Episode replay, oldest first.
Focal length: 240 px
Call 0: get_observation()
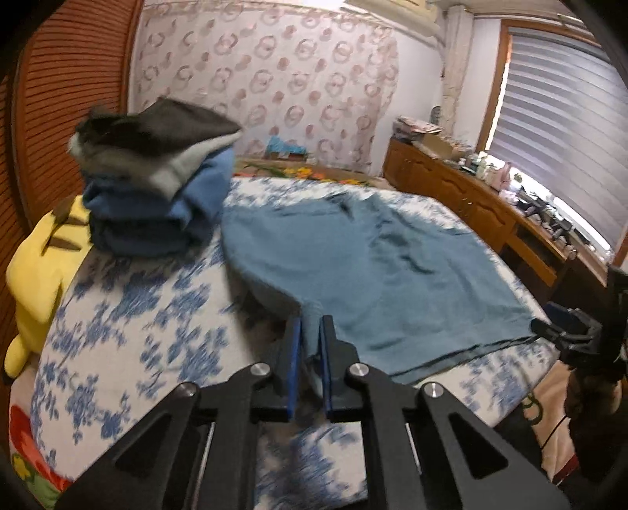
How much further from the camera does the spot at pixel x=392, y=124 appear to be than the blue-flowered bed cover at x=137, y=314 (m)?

1.84 metres

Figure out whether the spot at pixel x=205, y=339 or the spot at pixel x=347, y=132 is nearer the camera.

The spot at pixel x=205, y=339

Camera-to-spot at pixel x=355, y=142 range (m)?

2.03 metres

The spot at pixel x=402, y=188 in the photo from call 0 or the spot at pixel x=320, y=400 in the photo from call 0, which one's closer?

The spot at pixel x=320, y=400 in the photo from call 0

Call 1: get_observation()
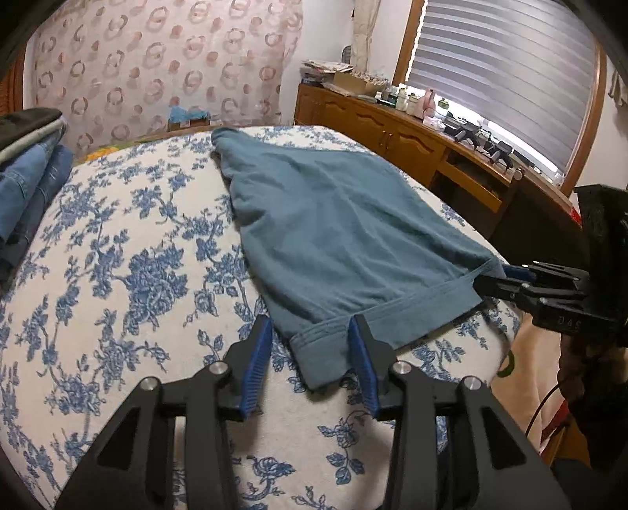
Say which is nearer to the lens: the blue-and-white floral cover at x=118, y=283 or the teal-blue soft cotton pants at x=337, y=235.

The blue-and-white floral cover

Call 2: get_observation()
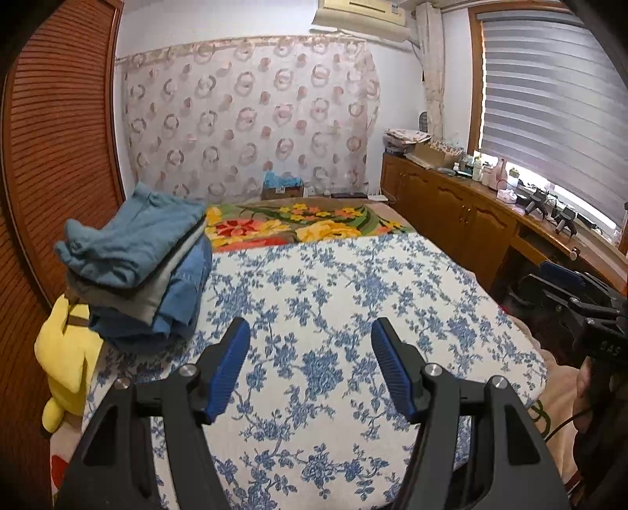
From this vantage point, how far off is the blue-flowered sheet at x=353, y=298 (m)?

0.38 metres

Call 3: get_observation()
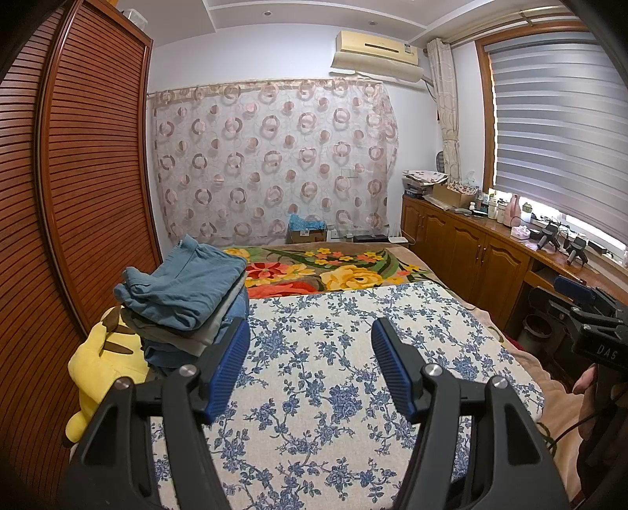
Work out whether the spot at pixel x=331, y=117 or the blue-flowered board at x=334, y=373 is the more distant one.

The spot at pixel x=331, y=117

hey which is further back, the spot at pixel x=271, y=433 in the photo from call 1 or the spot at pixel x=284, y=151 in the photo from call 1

The spot at pixel x=284, y=151 in the photo from call 1

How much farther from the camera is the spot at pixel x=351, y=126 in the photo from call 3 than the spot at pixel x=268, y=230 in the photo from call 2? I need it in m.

0.75 metres

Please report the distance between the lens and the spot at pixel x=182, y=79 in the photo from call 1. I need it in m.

1.27 metres

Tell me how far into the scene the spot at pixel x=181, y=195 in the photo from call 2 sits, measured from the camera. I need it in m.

1.90 metres

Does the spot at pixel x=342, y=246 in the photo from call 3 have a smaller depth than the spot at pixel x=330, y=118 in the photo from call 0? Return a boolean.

True

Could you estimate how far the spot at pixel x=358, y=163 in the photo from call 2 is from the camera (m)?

2.12 metres

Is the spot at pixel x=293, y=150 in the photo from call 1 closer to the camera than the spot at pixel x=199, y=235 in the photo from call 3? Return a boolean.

True

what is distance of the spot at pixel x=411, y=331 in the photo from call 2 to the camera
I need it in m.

0.32 metres

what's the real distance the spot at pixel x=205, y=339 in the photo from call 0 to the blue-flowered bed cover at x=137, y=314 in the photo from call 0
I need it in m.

0.07 metres

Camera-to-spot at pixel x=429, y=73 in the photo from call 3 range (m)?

1.69 metres

